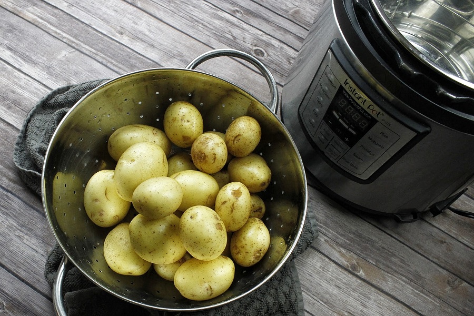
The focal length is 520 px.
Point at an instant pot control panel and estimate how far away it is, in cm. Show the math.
Pixel: (349, 122)
Edge pixels: (314, 77), (383, 164)
Size in pixels = √((383 - 314)² + (164 - 77)²) = 111 px
True size ≈ 11.0 cm
Depth = focal length × true size / size in pixels = 520 × 11.0 / 111 = 51.5 cm
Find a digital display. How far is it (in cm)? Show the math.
Pixel: (348, 117)
Edge pixels: (334, 94), (359, 138)
Size in pixels = √((359 - 334)² + (138 - 94)²) = 51 px
True size ≈ 4.9 cm
Depth = focal length × true size / size in pixels = 520 × 4.9 / 51 = 50.0 cm
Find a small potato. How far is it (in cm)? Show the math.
Pixel: (136, 137)
Edge pixels: (107, 141), (167, 136)
Size in pixels = √((167 - 107)² + (141 - 136)²) = 60 px
True size ≈ 5.7 cm
Depth = focal length × true size / size in pixels = 520 × 5.7 / 60 = 49.4 cm
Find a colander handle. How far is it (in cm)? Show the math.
Pixel: (247, 59)
Edge pixels: (208, 51), (277, 89)
Size in pixels = √((277 - 208)² + (89 - 51)²) = 79 px
True size ≈ 7.8 cm
Depth = focal length × true size / size in pixels = 520 × 7.8 / 79 = 51.3 cm
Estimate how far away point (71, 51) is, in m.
0.649
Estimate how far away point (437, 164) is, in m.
0.488
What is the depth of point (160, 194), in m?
0.426
